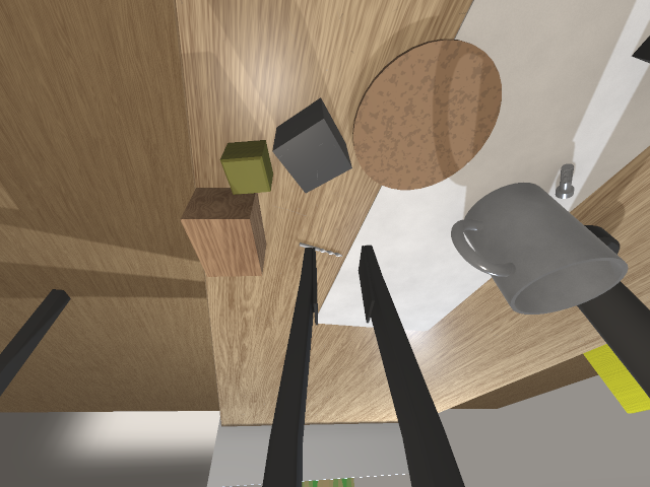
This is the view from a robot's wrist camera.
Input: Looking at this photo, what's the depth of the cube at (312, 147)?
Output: 0.158 meters
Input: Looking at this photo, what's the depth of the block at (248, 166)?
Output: 0.175 meters
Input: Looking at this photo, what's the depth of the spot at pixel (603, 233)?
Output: 0.269 meters
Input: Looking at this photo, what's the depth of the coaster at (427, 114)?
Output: 0.179 meters
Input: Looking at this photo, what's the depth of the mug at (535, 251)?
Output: 0.188 meters
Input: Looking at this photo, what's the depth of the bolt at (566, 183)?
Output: 0.222 meters
